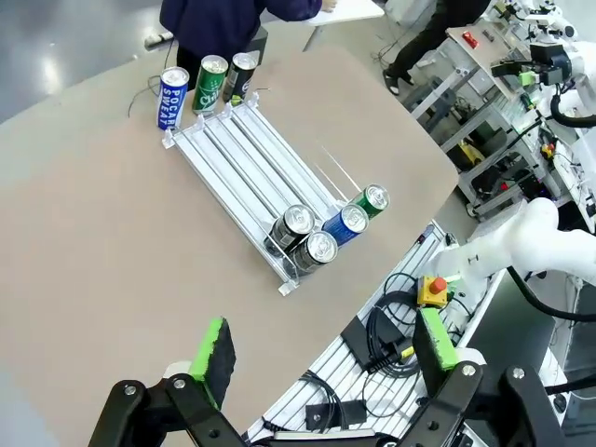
<question>Is it more than 20 in from the camera to the point at (26, 118)?</question>
<answer>Yes.</answer>
<question>Please report the distance between the lens and the point at (510, 204). (in inches)</question>
<answer>86.1 in.</answer>
<question>Estimate the camera's range to the point at (81, 304). (in inches)</question>
<answer>17.9 in.</answer>
<question>Give me the depth of the point at (221, 428). (in inches)</question>
<answer>3.1 in.</answer>
<question>Camera-to-point at (326, 330) range (inches)?</question>
<answer>23.9 in.</answer>
<question>Please tell me the depth of the point at (519, 174) as seen from the camera. (in inches)</question>
<answer>82.8 in.</answer>
<question>Estimate the distance from the camera to the point at (501, 265). (in inches)</question>
<answer>30.5 in.</answer>
<question>How far does the point at (221, 428) sit from the point at (510, 204) (inches)?</question>
<answer>105.2 in.</answer>
